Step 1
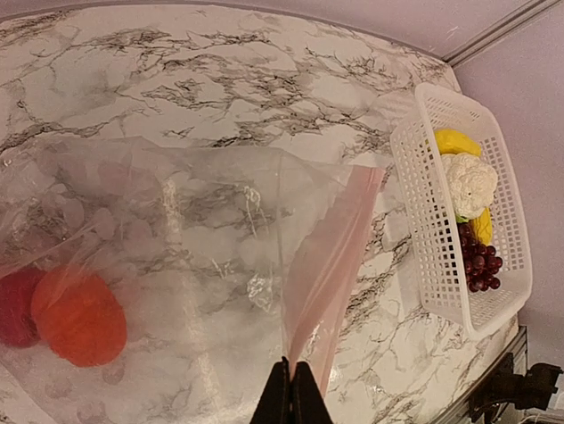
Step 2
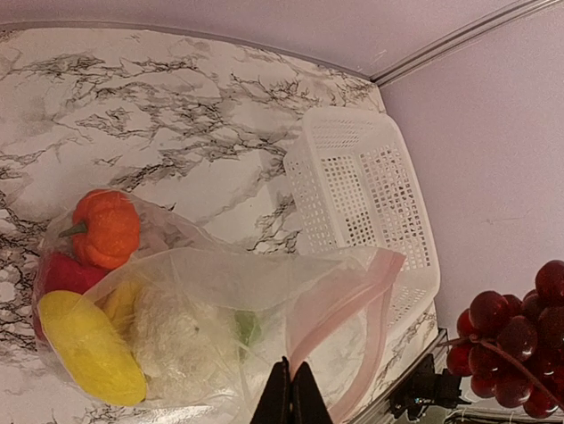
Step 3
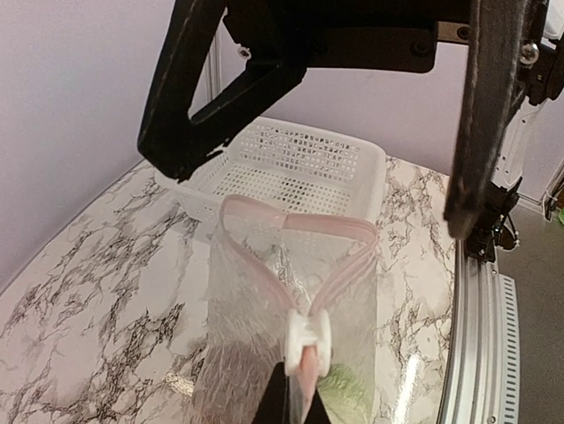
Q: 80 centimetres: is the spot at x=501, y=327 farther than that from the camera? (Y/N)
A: N
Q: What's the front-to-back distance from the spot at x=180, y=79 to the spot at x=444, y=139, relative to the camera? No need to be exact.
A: 61 centimetres
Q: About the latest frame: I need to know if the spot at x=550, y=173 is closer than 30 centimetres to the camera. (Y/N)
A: N
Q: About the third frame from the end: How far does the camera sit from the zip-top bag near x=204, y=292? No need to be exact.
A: 28 centimetres
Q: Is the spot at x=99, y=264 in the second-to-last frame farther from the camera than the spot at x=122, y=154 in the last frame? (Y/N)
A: N
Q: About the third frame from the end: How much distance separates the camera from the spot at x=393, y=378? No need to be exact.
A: 36 centimetres
